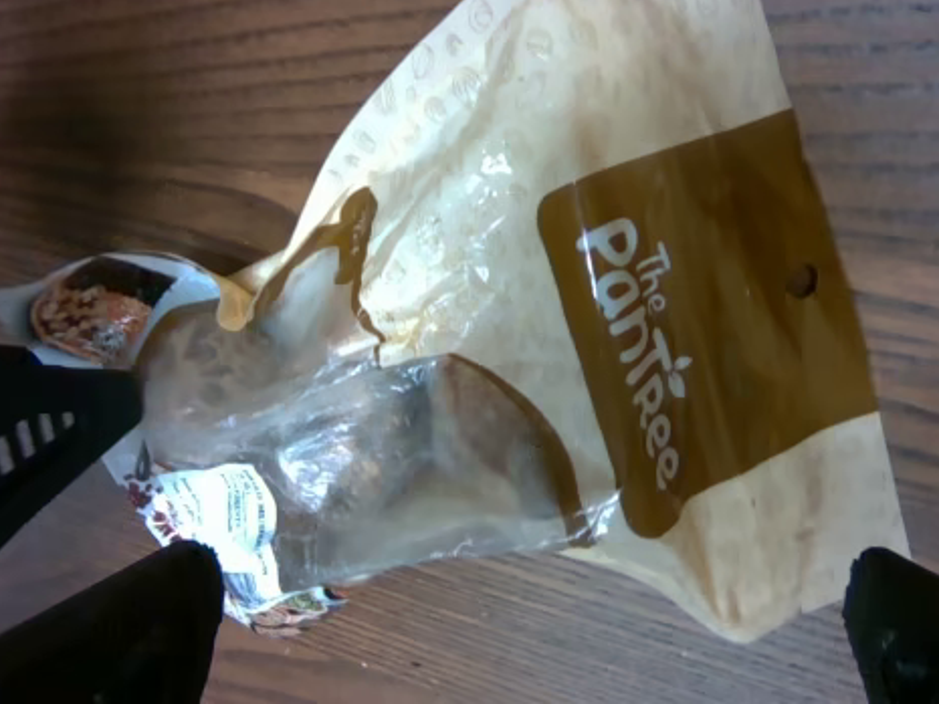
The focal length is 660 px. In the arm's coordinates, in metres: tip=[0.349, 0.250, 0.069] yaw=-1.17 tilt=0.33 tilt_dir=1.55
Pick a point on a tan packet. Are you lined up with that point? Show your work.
Tan packet: pixel (598, 253)
Spot straight below the gripper: (590, 470)
Error right in the picture ≈ -0.001 m
Error up in the picture ≈ 0.041 m
Picture right, in the arm's axes = (cos(yaw), sin(yaw)) = (cos(-1.17), sin(-1.17)) = (0.390, -0.921)
Picture up, in the arm's axes = (-sin(yaw), cos(yaw)) = (0.921, 0.390)
Move = error right × picture right + error up × picture up = -0.001 × (0.390, -0.921) + 0.041 × (0.921, 0.390) = (0.037, 0.017) m
New position = tip + move = (0.349, 0.250) + (0.037, 0.017) = (0.386, 0.267) m
Length of the move = √(0.037² + 0.017²) = 0.041 m
Lined up (within 0.02 m)? 0.041 ≥ 0.02, so no
